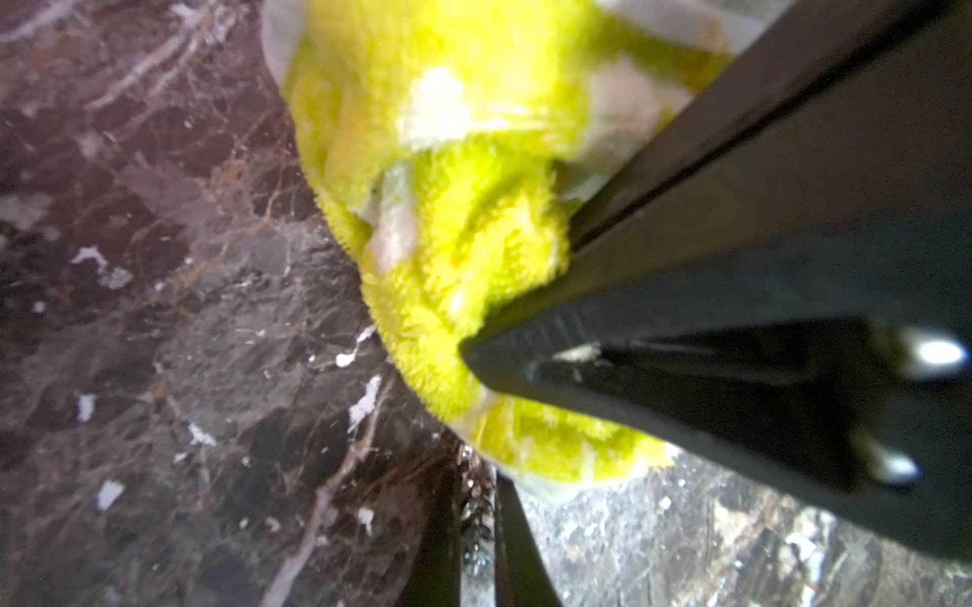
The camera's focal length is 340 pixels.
Distance of the yellow towel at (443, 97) from the gripper fingertips?
9.0 cm
What's the along-axis gap between the gripper tips and the marble at (184, 312)?
1.3 cm
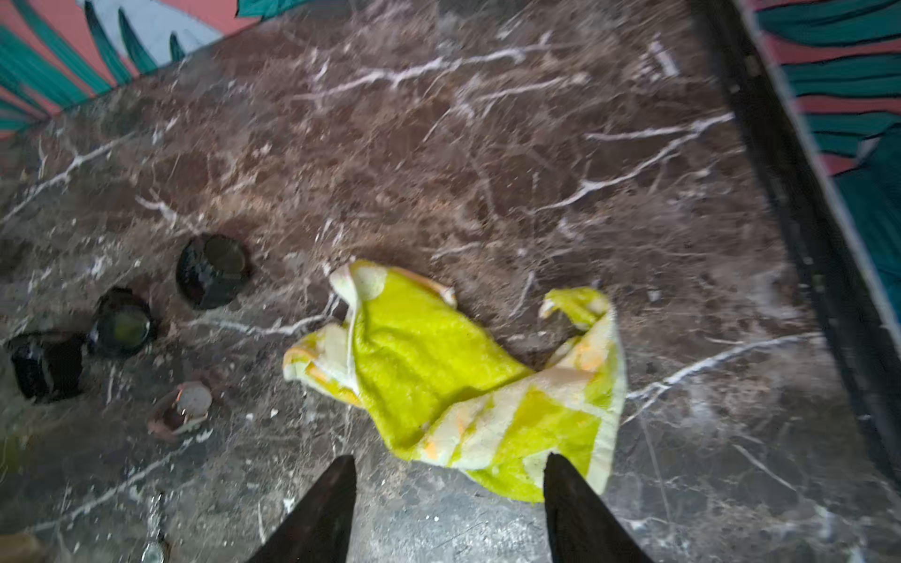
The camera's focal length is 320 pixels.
Distance of the yellow-green cloth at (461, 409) from the gripper fingertips?
16.5 cm
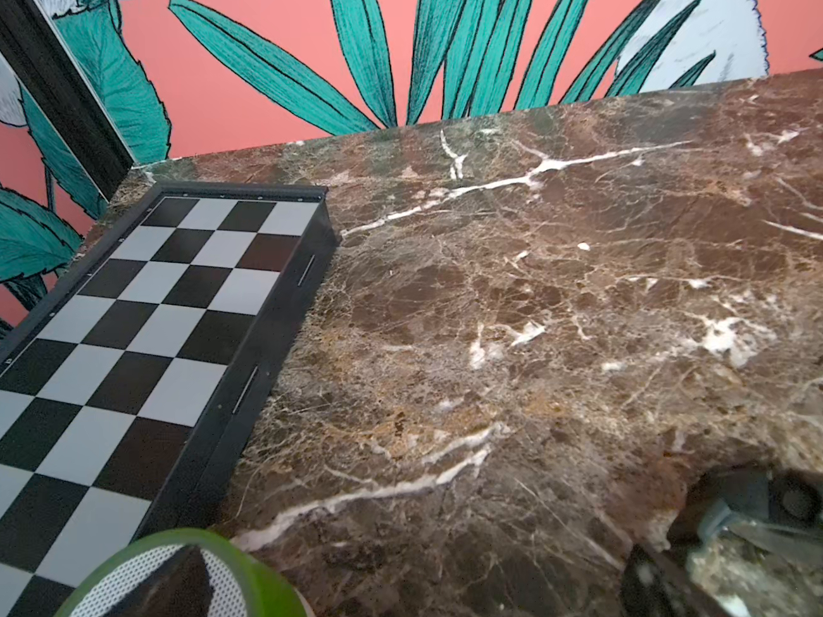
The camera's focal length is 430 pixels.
Distance of the marble from the gripper fingertips?
19.1 cm
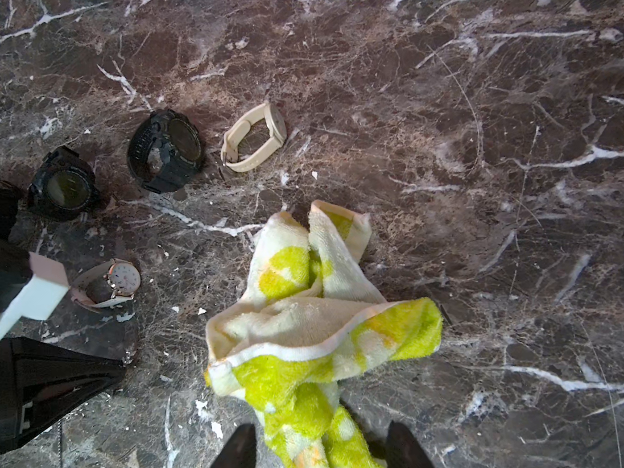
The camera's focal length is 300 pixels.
Distance of the white-strapped watch at (266, 112) from the gripper fingertips?
25.7 cm
